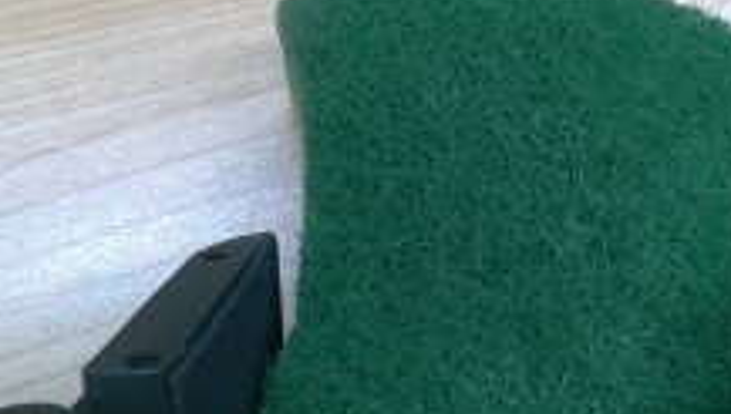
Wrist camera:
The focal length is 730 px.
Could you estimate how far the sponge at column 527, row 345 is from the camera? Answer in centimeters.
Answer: 7.3 cm, roughly.
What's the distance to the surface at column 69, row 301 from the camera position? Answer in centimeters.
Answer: I'd estimate 12.2 cm.
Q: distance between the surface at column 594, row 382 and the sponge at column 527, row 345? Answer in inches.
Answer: I'd say 0.3 in.
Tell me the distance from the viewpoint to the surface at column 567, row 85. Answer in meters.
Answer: About 0.085 m from the camera.
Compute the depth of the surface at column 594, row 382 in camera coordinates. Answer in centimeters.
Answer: I'd say 7.1 cm.
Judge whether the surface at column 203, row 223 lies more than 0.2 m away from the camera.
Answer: Nope.
